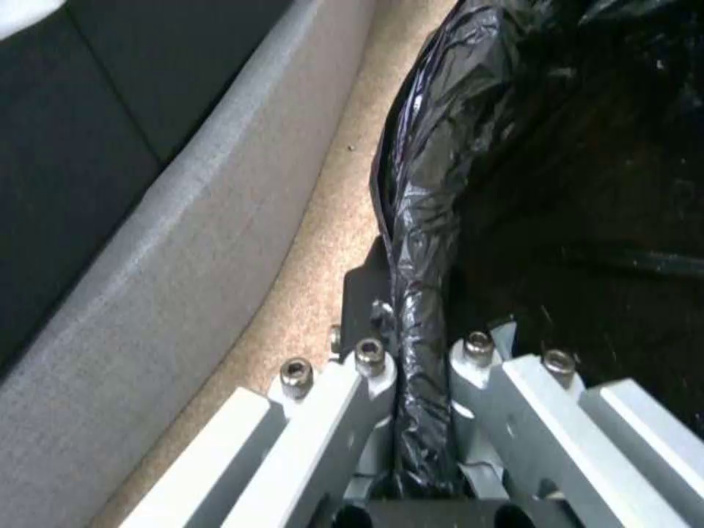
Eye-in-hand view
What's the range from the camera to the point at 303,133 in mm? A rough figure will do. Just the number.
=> 511
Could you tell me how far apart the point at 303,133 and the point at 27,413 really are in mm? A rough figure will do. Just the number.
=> 377
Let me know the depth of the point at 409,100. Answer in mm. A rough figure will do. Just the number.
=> 121
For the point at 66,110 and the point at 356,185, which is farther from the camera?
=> point at 356,185
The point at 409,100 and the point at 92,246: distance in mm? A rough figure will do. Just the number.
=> 302
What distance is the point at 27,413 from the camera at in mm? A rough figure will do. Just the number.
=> 284
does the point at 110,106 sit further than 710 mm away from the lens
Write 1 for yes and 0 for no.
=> 0
